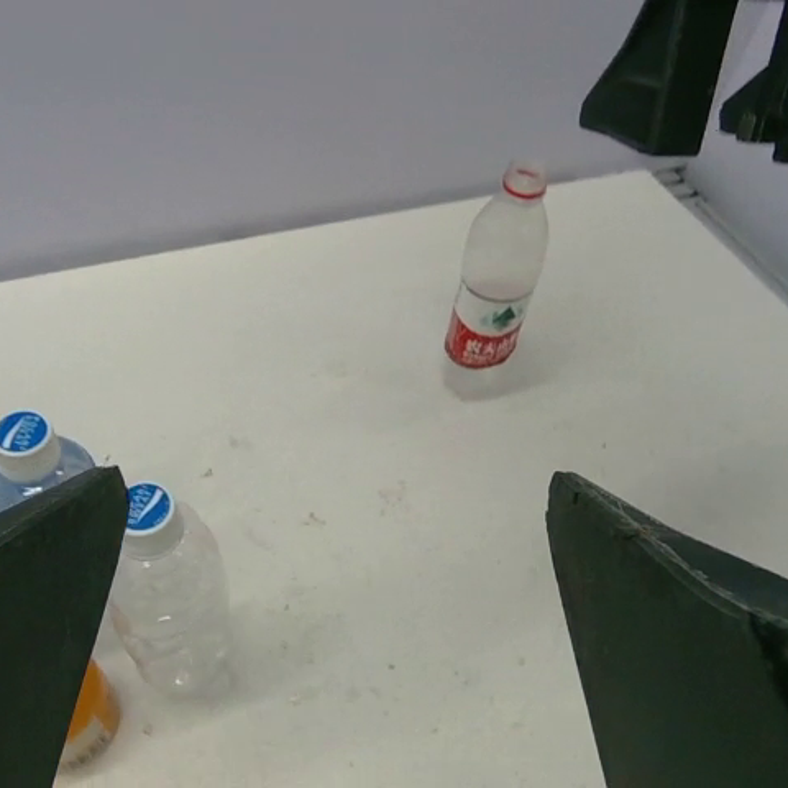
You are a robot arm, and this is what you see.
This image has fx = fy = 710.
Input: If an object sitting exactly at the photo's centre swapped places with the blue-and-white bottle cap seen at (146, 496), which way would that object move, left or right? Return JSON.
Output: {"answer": "left"}
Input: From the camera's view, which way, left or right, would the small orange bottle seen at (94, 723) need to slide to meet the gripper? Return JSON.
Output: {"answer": "right"}
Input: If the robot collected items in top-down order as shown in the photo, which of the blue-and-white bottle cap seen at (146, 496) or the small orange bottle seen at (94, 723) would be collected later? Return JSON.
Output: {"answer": "the small orange bottle"}
